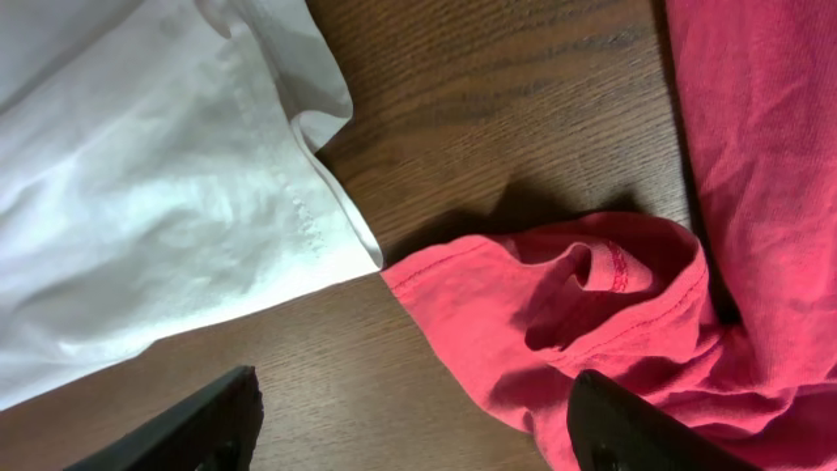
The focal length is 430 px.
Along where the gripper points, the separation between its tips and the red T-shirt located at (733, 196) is 6.8 cm.
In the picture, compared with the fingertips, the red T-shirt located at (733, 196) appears higher.
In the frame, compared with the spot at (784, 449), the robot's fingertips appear higher.
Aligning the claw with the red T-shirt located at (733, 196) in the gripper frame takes 11.1 cm to the right and 2.2 cm up.
